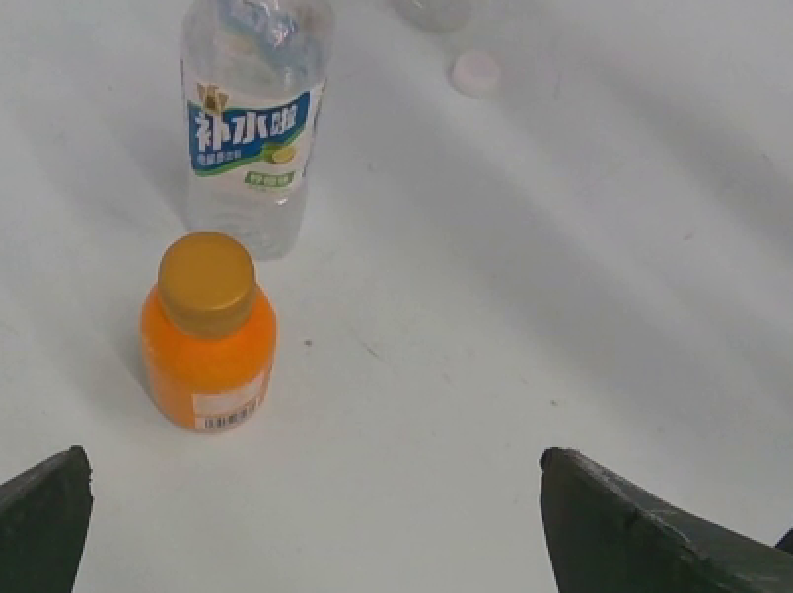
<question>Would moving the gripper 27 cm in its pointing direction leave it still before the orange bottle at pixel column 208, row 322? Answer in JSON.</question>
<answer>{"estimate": false}</answer>
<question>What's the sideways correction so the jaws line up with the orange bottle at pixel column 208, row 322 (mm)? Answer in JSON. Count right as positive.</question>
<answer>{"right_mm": -45}</answer>
